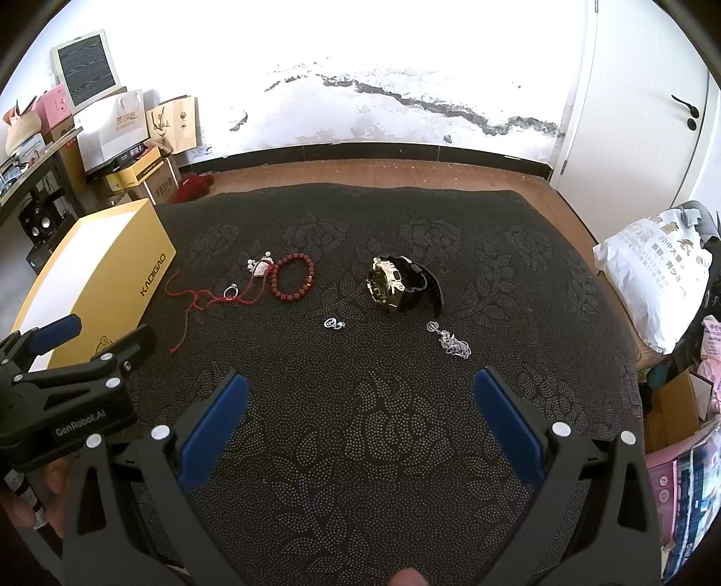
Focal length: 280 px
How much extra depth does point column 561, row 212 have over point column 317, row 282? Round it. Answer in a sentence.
I'd say 89 centimeters.

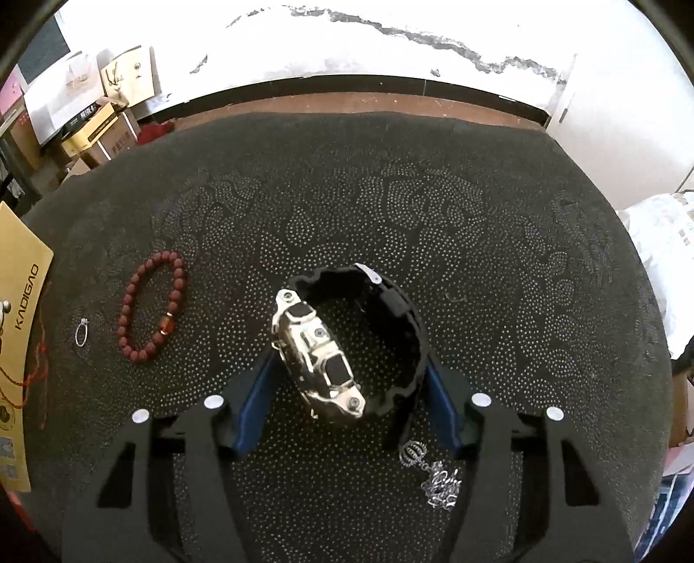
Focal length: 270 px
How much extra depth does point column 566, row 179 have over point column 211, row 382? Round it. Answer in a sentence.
I'd say 8 centimeters.

